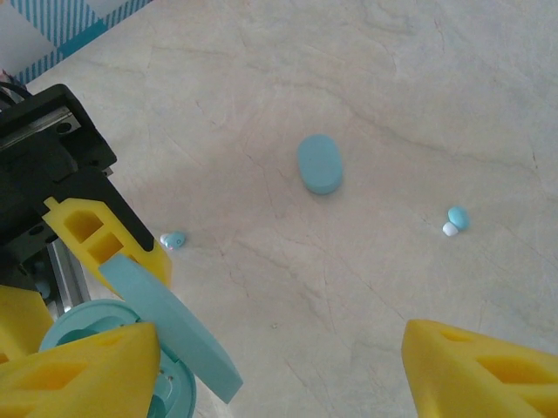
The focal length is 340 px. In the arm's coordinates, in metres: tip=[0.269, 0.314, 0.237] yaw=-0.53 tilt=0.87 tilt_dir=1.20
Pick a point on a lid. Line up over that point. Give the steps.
Lid: pixel (180, 333)
Where the gripper would land: (329, 348)
Error right in the image ≈ -0.032 m
Error up in the image ≈ 0.002 m
Image right, in the arm's axes = (cos(yaw), sin(yaw)) = (cos(-0.53), sin(-0.53)) = (0.863, -0.506)
Image up, in the arm's axes = (-sin(yaw), cos(yaw)) = (0.506, 0.863)
Move = error right × image right + error up × image up = -0.032 × (0.863, -0.506) + 0.002 × (0.506, 0.863) = (-0.027, 0.018) m
New position = tip + move = (0.269, 0.314) + (-0.027, 0.018) = (0.242, 0.332) m
Length of the move = √((-0.027)² + 0.018²) = 0.032 m
Lined up before moving (within 0.02 m)? 0.032 ≥ 0.02, so no
